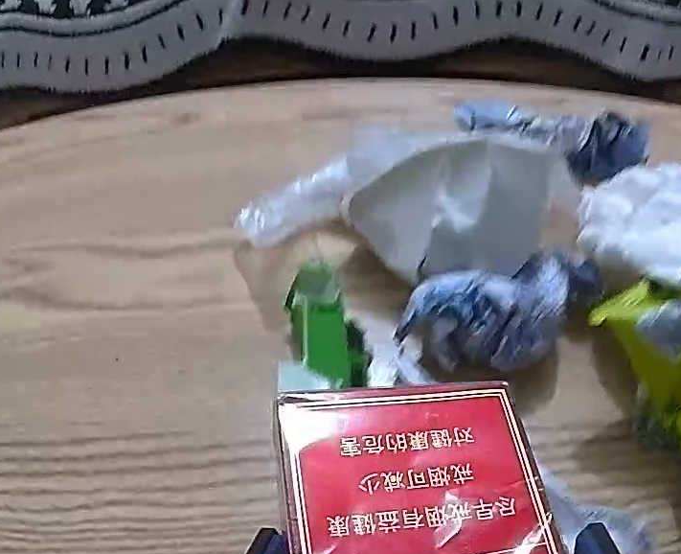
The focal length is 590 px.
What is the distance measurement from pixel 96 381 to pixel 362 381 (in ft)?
0.377

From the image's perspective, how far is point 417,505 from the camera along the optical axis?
0.350ft

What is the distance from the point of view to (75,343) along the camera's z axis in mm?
241

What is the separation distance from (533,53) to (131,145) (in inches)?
26.92

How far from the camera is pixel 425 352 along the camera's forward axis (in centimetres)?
21.9

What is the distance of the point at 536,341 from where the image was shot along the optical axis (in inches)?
7.81

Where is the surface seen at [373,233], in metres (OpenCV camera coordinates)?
(0.013, -0.018, 0.246)

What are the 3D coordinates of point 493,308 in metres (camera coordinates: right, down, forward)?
(0.053, 0.010, 0.200)

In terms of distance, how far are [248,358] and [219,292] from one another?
42mm

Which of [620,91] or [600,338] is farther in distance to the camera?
[620,91]

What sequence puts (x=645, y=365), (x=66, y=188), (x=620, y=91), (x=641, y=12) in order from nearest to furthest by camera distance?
(x=645, y=365)
(x=66, y=188)
(x=641, y=12)
(x=620, y=91)

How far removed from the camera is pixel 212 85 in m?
0.861

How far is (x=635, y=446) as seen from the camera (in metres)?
0.191

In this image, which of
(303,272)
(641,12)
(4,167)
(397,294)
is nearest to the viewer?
(303,272)

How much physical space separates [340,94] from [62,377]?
0.267m

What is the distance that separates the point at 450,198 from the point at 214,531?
5.67 inches

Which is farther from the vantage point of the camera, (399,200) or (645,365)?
(399,200)

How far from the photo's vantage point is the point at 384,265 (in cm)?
26.7

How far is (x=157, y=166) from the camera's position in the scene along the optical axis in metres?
0.345

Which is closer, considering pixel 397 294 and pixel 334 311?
pixel 334 311

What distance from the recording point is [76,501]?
0.185 meters

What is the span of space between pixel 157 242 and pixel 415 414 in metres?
0.205

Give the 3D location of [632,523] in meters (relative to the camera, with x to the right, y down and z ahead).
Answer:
(0.093, 0.077, 0.159)
